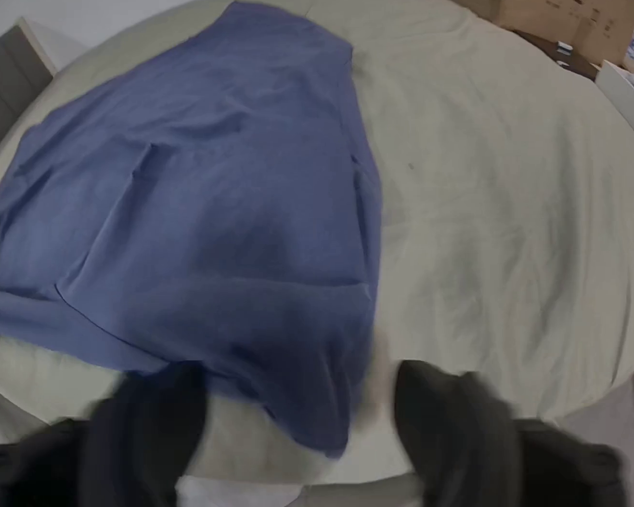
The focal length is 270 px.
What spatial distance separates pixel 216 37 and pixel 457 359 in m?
0.516

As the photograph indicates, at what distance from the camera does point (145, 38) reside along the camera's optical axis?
0.450 m

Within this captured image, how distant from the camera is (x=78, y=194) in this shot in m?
0.208

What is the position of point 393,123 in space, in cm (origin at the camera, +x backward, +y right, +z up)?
(-20.9, 6.5, 10.9)

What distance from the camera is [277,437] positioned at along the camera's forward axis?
0.129 m

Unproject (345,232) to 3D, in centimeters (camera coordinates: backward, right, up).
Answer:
(-19.5, 2.1, 1.5)

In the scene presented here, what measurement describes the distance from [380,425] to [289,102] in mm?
257

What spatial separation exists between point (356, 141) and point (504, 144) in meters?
0.138

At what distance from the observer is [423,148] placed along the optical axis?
195 millimetres

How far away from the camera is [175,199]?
0.741ft

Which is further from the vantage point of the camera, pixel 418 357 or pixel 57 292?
pixel 57 292

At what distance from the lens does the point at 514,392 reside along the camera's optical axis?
0.120 metres

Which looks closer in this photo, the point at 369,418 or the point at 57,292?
the point at 369,418

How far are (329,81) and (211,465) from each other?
322mm

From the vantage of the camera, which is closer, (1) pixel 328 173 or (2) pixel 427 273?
(2) pixel 427 273

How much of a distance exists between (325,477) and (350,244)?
0.151 m

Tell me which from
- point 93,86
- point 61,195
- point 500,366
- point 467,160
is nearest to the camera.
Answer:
point 500,366

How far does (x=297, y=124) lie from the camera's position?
0.233m

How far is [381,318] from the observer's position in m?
0.145

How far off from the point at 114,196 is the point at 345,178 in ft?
0.681

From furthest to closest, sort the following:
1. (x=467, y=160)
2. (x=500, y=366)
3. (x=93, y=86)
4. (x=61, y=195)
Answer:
1. (x=93, y=86)
2. (x=61, y=195)
3. (x=467, y=160)
4. (x=500, y=366)

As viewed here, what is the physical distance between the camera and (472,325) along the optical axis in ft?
0.453

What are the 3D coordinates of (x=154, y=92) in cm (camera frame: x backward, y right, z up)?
(-27.8, -21.2, 21.5)
